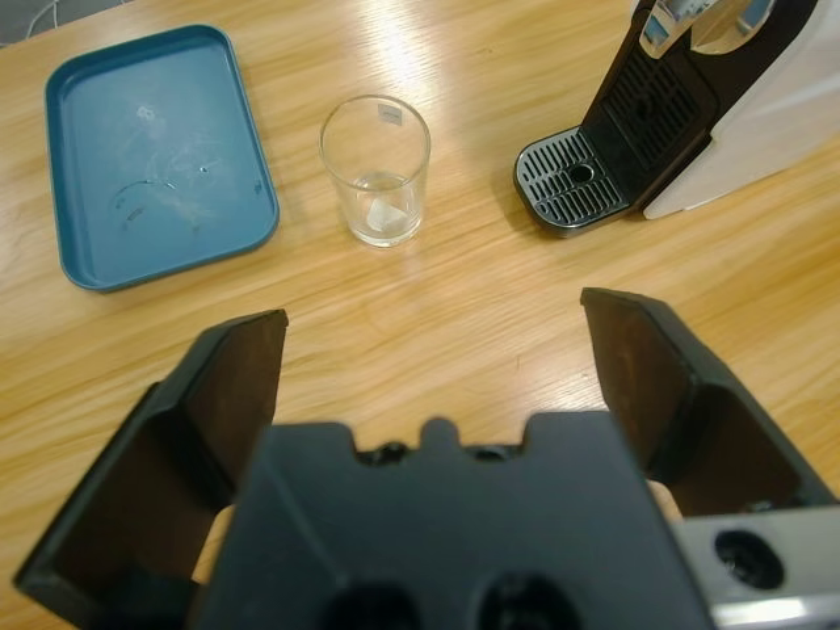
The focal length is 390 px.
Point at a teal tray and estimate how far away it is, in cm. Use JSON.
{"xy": [143, 143], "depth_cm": 33.3}
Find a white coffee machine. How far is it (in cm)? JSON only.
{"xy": [735, 93], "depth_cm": 20.9}
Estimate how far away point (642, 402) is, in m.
0.09
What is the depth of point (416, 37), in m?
0.38
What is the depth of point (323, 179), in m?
0.34
